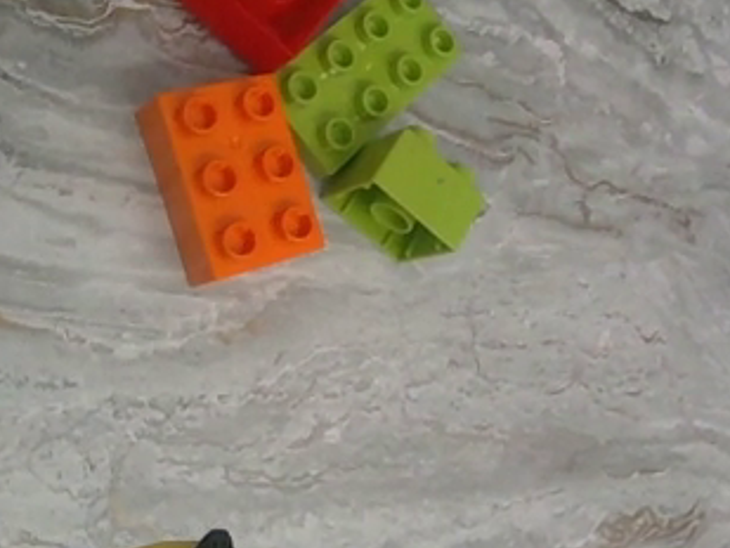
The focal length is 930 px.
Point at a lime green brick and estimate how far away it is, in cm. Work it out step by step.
Location: (414, 201)
Endpoints: (361, 152), (459, 244)
Size in the image = √((459 - 361)² + (244 - 152)²) = 134 px
Real size ≈ 3.7 cm
Depth = focal length × real size / size in the image = 930 × 3.7 / 134 = 25.7 cm
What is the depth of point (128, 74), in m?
0.24
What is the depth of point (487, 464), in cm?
28.8
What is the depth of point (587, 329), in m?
0.32
